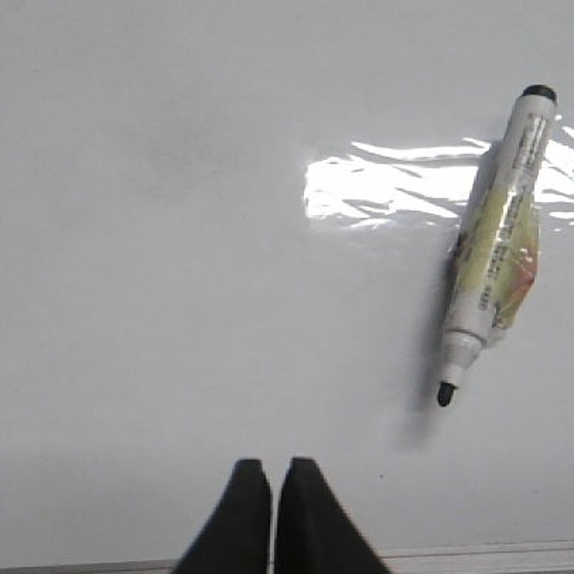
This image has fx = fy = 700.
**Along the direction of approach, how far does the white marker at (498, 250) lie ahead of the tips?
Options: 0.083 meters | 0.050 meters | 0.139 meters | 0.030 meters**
0.139 meters

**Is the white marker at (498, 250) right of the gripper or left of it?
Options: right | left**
right

